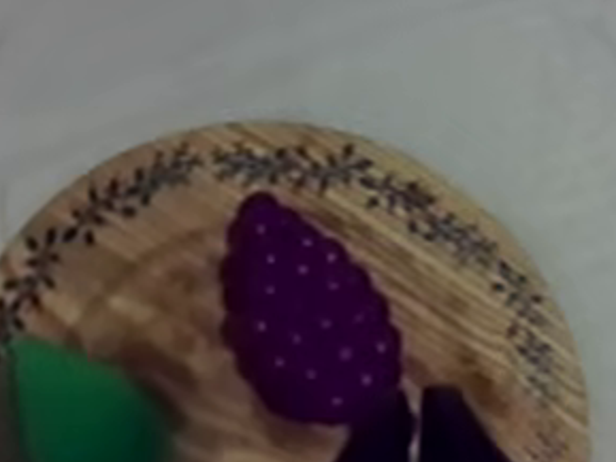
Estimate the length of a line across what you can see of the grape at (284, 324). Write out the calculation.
Actual span ≈ 7.4 cm
Edges: (235, 359), (363, 270)
Span in the image = √((363 − 235)² + (359 − 270)²) = 156 px
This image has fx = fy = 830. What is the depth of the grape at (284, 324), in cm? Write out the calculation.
Distance from the camera = focal length × actual span / span in the image = 830 × 7.4 / 156 = 39.4 cm
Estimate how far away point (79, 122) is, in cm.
41.4
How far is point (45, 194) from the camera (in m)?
0.401
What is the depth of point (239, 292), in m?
0.379
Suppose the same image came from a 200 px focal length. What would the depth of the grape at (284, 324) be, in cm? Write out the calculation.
Distance from the camera = focal length × actual span / span in the image = 200 × 7.4 / 156 = 9.5 cm
